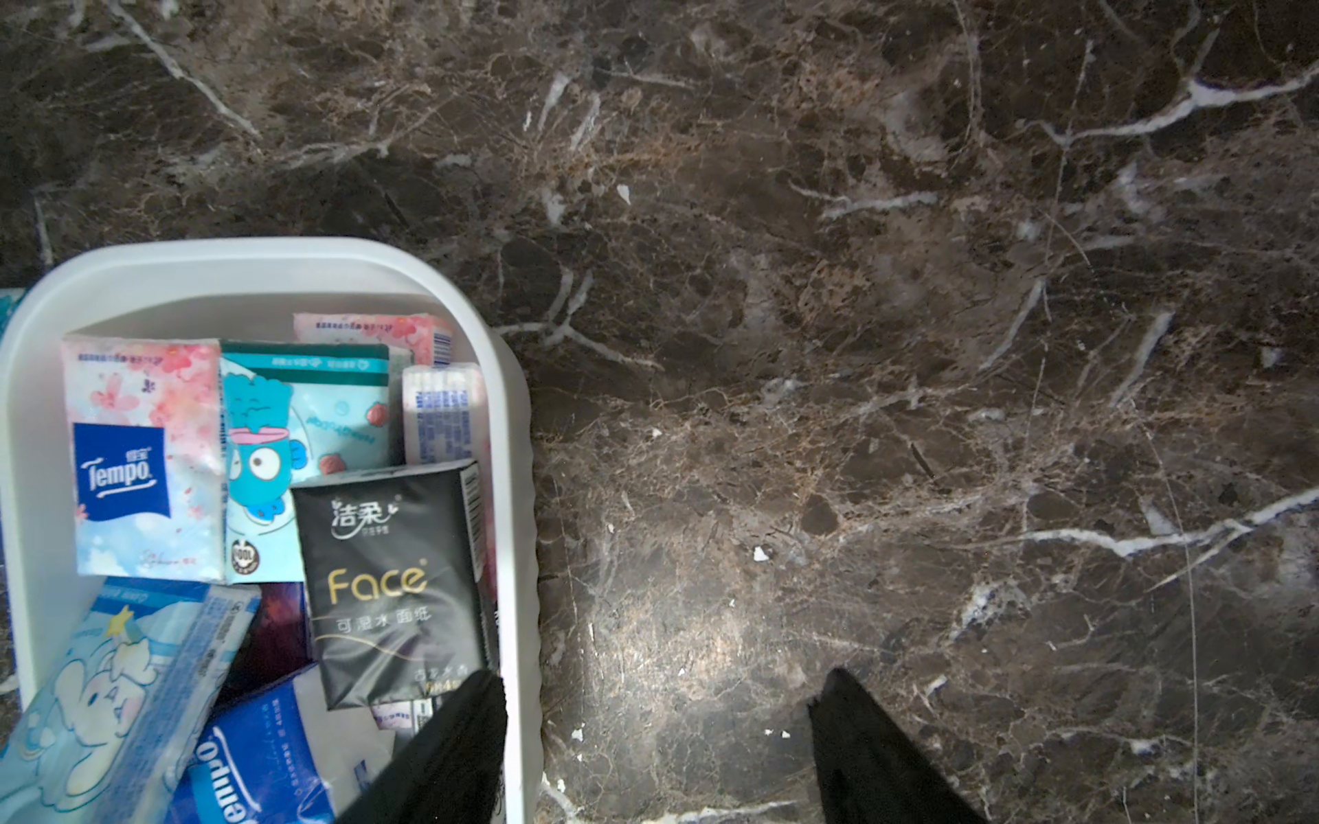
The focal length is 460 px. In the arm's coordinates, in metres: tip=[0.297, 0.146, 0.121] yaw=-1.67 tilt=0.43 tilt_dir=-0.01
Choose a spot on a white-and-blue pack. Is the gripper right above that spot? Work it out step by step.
White-and-blue pack: pixel (112, 708)
Going straight down, the gripper lands at: (665, 533)
Error right in the picture ≈ -0.165 m
Error up in the picture ≈ -0.031 m
Picture right, in the arm's axes = (cos(yaw), sin(yaw)) = (cos(-1.67), sin(-1.67)) = (-0.099, -0.995)
Picture up, in the arm's axes = (-sin(yaw), cos(yaw)) = (0.995, -0.099)
Move = error right × picture right + error up × picture up = -0.165 × (-0.099, -0.995) + (-0.031) × (0.995, -0.099) = (-0.015, 0.167) m
Goal = tip + move = (0.297, 0.146) + (-0.015, 0.167) = (0.282, 0.313) m
Length of the move = √((-0.015)² + 0.167²) = 0.168 m
Lined up (within 0.02 m)? 0.168 ≥ 0.02, so no
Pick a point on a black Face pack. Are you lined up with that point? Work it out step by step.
Black Face pack: pixel (387, 524)
Going straight down, the gripper lands at: (665, 533)
Error right in the picture ≈ -0.077 m
Error up in the picture ≈ 0.023 m
Picture right, in the arm's axes = (cos(yaw), sin(yaw)) = (cos(-1.67), sin(-1.67)) = (-0.099, -0.995)
Picture up, in the arm's axes = (-sin(yaw), cos(yaw)) = (0.995, -0.099)
Move = error right × picture right + error up × picture up = -0.077 × (-0.099, -0.995) + 0.023 × (0.995, -0.099) = (0.031, 0.074) m
Goal = tip + move = (0.297, 0.146) + (0.031, 0.074) = (0.328, 0.220) m
Length of the move = √(0.031² + 0.074²) = 0.080 m
Lined up (within 0.02 m)? 0.080 ≥ 0.02, so no
